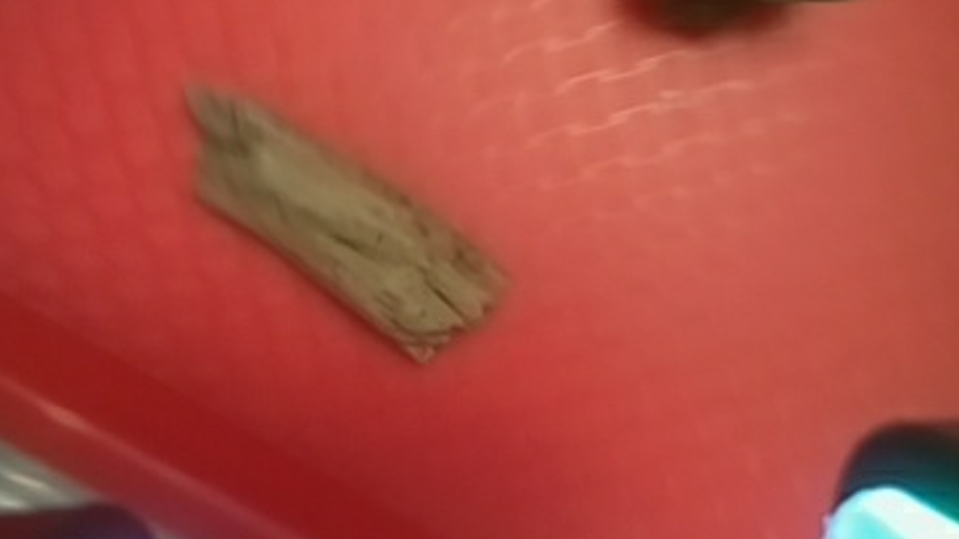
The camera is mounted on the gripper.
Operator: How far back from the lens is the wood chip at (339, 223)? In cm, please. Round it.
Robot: About 18 cm from the camera.
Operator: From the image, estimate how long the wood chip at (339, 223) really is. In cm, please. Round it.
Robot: My estimate is 7 cm.
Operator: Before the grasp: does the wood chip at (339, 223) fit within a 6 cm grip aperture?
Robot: yes
